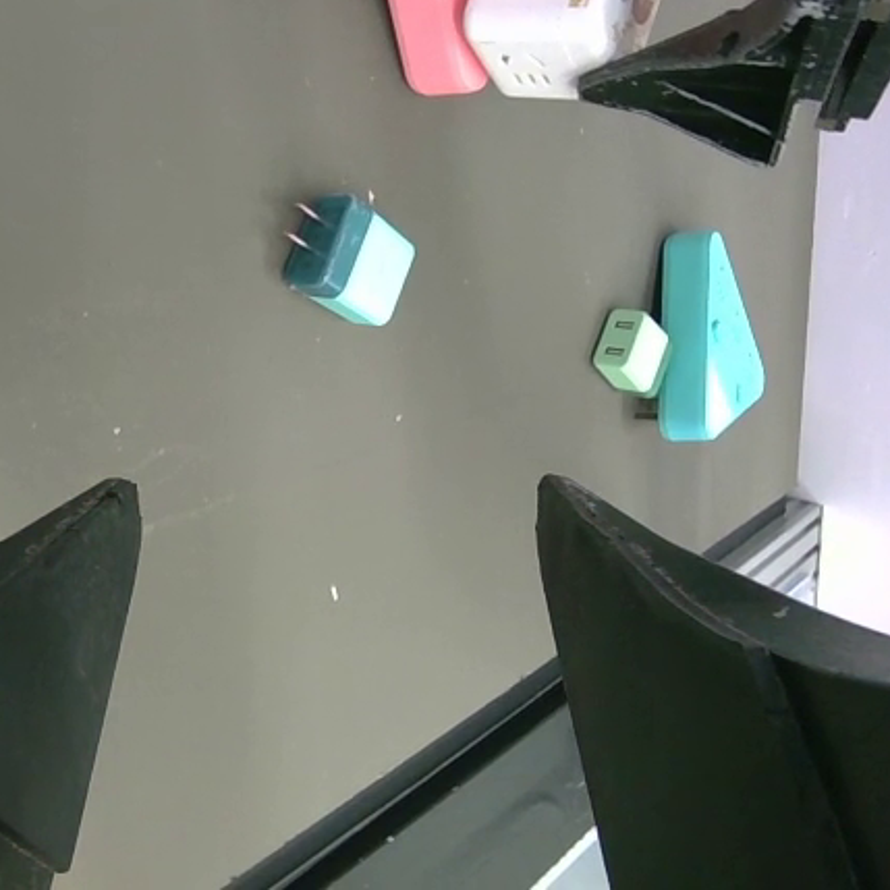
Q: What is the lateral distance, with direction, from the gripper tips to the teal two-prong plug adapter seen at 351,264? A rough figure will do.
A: Right by 6 mm.
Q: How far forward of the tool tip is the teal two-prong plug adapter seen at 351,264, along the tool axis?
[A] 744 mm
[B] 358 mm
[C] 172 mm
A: C
